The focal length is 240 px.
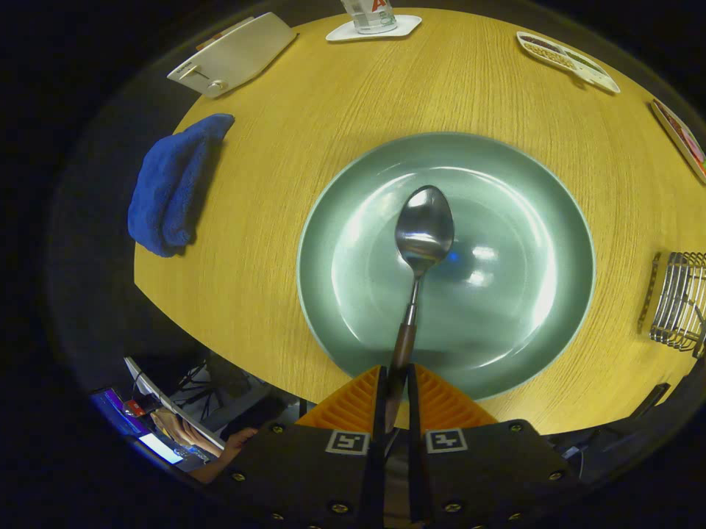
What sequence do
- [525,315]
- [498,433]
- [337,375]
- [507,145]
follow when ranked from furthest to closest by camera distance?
1. [337,375]
2. [525,315]
3. [507,145]
4. [498,433]

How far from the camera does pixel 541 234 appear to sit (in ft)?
0.439

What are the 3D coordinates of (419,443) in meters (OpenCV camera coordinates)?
(0.020, 0.074, 0.061)

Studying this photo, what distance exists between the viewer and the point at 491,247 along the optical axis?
15.0 cm

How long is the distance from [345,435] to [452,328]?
0.410 ft

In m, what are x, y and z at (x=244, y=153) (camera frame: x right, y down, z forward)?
(-0.131, -0.144, 0.230)

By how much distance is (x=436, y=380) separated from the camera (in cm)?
11.1

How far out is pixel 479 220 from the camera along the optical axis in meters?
0.152

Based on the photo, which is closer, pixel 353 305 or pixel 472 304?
pixel 472 304

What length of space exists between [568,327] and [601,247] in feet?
0.291

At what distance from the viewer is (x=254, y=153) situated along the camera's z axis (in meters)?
0.224

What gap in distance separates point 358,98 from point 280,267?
202 mm

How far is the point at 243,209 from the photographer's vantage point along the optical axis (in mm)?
229

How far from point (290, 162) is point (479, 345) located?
0.806ft

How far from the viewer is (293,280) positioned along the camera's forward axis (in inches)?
8.27

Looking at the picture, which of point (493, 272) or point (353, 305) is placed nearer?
point (493, 272)

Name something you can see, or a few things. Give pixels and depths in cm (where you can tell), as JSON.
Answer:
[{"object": "wire cutlery holder", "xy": [688, 301]}, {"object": "big grey-green plate", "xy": [541, 220], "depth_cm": 13.2}, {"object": "knob", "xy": [216, 87]}, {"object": "clear glass", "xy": [368, 15]}, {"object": "folded blue cloth", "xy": [170, 187]}, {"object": "spoon", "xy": [423, 231], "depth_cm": 15.0}]

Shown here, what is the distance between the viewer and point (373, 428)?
0.074 m
